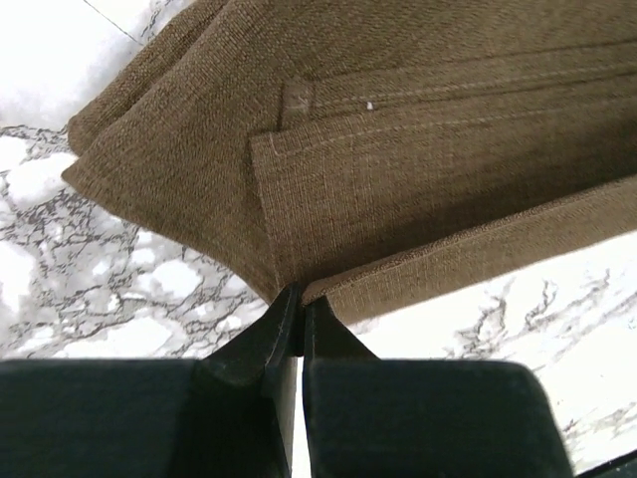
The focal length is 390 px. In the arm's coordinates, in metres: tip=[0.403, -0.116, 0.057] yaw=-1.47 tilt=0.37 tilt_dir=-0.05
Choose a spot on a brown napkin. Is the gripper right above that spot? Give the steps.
Brown napkin: pixel (383, 154)
Where the gripper would land: (302, 260)
Offset right in the image ≈ 0.032 m
Offset up in the image ≈ 0.046 m
Image right, in the arm's axes = (cos(yaw), sin(yaw)) = (cos(-1.47), sin(-1.47)) = (0.101, -0.995)
Image up, in the arm's axes = (-sin(yaw), cos(yaw)) = (0.995, 0.101)
Move = offset right * image right + offset up * image up = 0.032 * (0.101, -0.995) + 0.046 * (0.995, 0.101) = (0.049, -0.027) m
Target = tip + move = (0.403, -0.116) + (0.049, -0.027) = (0.452, -0.143) m
Length of the move = sqrt(0.049^2 + (-0.027)^2) = 0.056 m
Lined up (within 0.02 m)? 0.056 >= 0.02, so no
